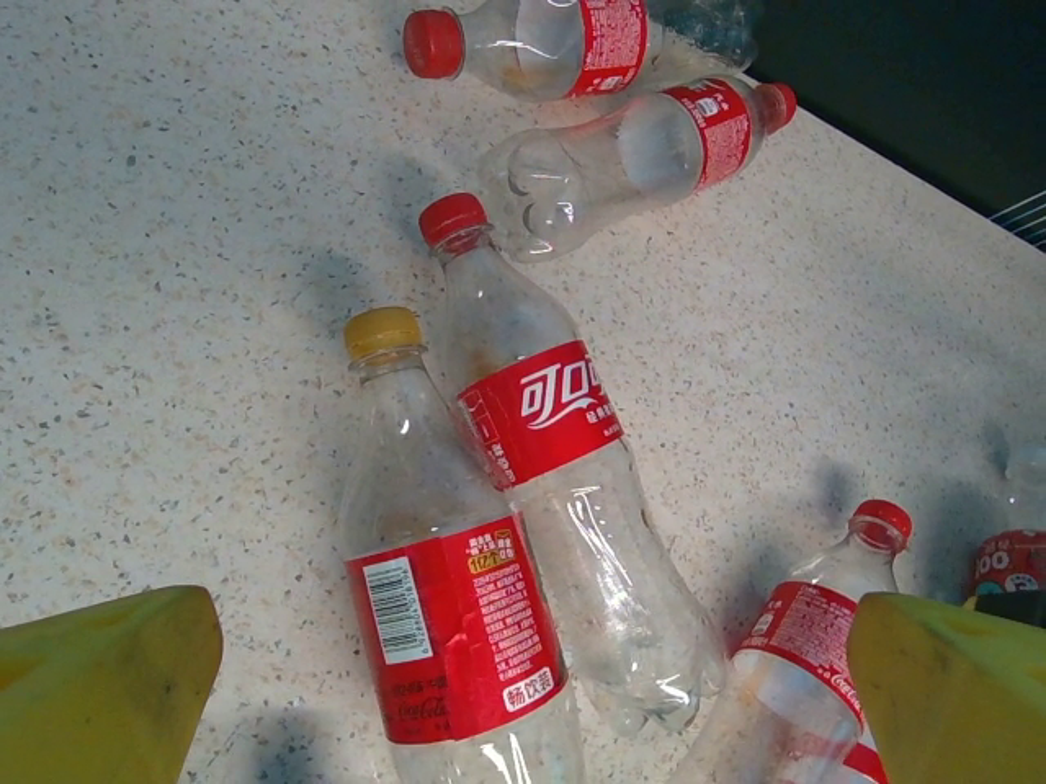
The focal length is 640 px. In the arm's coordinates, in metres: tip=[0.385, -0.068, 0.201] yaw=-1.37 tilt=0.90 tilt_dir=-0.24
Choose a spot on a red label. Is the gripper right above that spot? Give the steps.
Red label: pixel (450, 645)
Where the gripper would land: (310, 607)
Gap right in the picture ≈ 0.034 m
Gap up in the picture ≈ -0.011 m
Picture right, in the arm's axes = (cos(yaw), sin(yaw)) = (cos(-1.37), sin(-1.37)) = (0.199, -0.980)
Picture up, in the arm's axes = (-sin(yaw), cos(yaw)) = (0.980, 0.199)
Move = gap right * picture right + gap up * picture up = 0.034 * (0.199, -0.980) + (-0.011) * (0.980, 0.199) = (-0.004, -0.036) m
Target = tip + move = (0.385, -0.068) + (-0.004, -0.036) = (0.381, -0.104) m
Length of the move = sqrt((-0.004)^2 + (-0.036)^2) = 0.036 m
Lined up (within 0.02 m)? 0.036 >= 0.02, so no
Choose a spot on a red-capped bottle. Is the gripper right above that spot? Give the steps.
Red-capped bottle: pixel (548, 433)
Where the gripper would land: (310, 607)
Gap right in the picture ≈ 0.075 m
Gap up in the picture ≈ 0.067 m
Picture right, in the arm's axes = (cos(yaw), sin(yaw)) = (cos(-1.37), sin(-1.37)) = (0.199, -0.980)
Picture up, in the arm's axes = (-sin(yaw), cos(yaw)) = (0.980, 0.199)
Move = gap right * picture right + gap up * picture up = 0.075 * (0.199, -0.980) + 0.067 * (0.980, 0.199) = (0.081, -0.060) m
Target = tip + move = (0.385, -0.068) + (0.081, -0.060) = (0.466, -0.128) m
Length of the move = sqrt(0.081^2 + (-0.060)^2) = 0.101 m
Lined up (within 0.02 m)? 0.101 >= 0.02, so no
